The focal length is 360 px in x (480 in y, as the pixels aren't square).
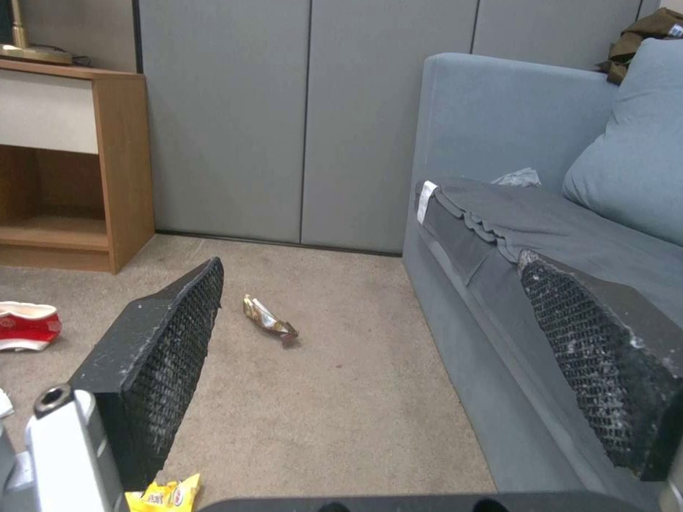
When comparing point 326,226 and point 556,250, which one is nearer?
point 556,250

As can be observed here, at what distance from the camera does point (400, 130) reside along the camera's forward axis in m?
1.197

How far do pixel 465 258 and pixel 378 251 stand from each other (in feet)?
2.473

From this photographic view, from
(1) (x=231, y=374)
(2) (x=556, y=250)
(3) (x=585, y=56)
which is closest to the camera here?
(2) (x=556, y=250)

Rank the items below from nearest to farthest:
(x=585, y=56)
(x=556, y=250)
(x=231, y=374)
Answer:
(x=556, y=250), (x=231, y=374), (x=585, y=56)

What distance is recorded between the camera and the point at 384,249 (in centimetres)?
138.7

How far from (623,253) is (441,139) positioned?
0.549 metres

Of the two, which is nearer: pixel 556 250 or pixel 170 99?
pixel 556 250

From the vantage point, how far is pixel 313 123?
119.3 centimetres

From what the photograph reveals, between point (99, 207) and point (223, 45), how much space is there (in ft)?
2.199

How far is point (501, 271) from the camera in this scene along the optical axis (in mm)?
536

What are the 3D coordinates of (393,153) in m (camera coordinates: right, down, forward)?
(0.178, -0.264, 1.231)

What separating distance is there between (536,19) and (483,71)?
260 mm

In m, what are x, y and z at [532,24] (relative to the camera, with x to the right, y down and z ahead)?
(0.568, -0.517, 1.057)

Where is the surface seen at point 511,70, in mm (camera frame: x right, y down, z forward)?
(459, -376, 963)

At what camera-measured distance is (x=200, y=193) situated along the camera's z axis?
4.239 feet

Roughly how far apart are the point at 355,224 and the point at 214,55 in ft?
2.078

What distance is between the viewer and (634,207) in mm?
712

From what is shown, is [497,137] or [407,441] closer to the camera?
[407,441]

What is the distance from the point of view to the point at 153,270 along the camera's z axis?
111.4cm

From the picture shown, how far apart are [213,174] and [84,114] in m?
0.440

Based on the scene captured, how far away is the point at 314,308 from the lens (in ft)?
3.414

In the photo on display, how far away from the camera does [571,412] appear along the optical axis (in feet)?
1.233
